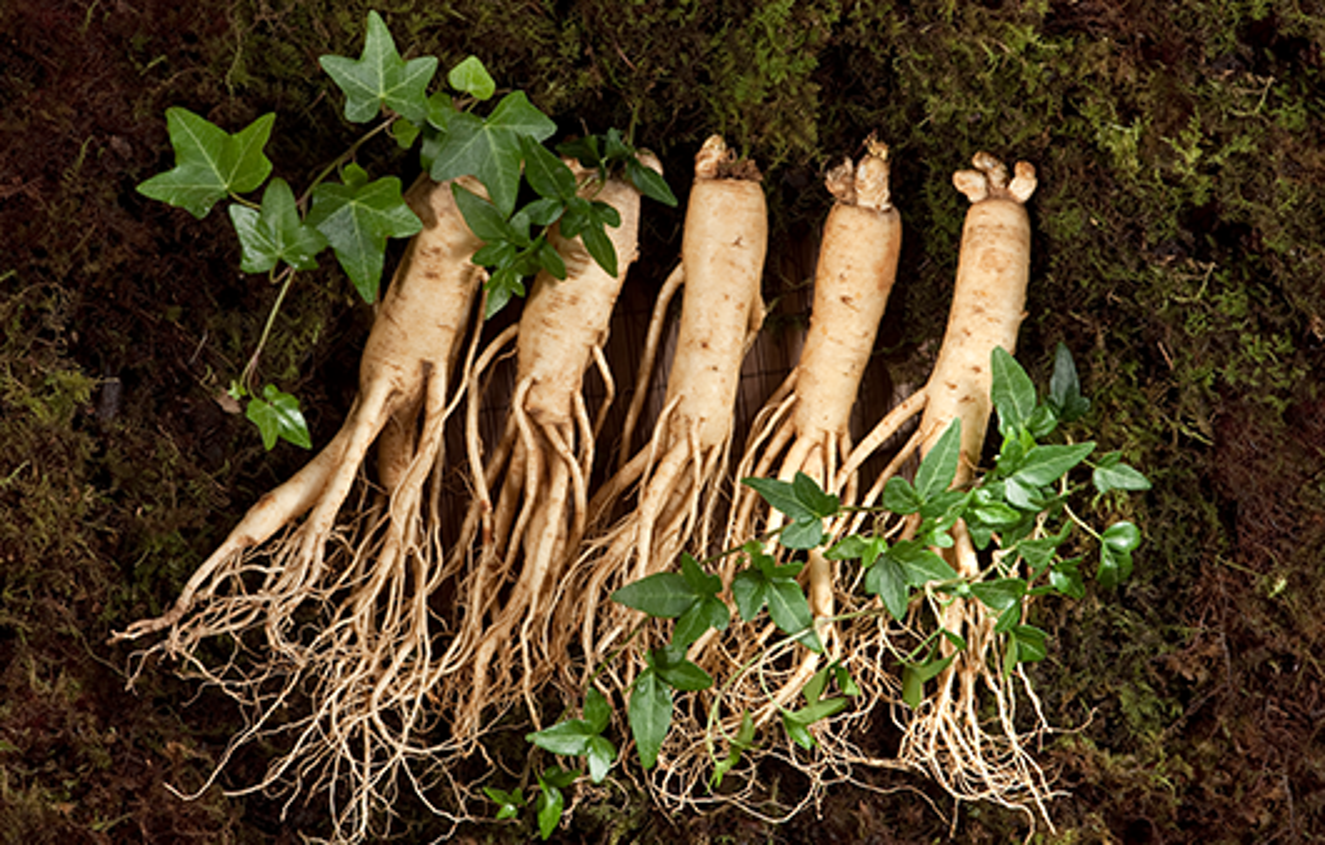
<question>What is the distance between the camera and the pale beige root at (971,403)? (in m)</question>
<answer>0.528 m.</answer>
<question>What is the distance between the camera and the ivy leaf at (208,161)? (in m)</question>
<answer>0.465 m.</answer>
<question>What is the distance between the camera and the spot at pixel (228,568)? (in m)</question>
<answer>0.523 m.</answer>
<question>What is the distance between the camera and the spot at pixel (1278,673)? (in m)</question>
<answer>0.522 m.</answer>
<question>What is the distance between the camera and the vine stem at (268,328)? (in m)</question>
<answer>0.490 m.</answer>
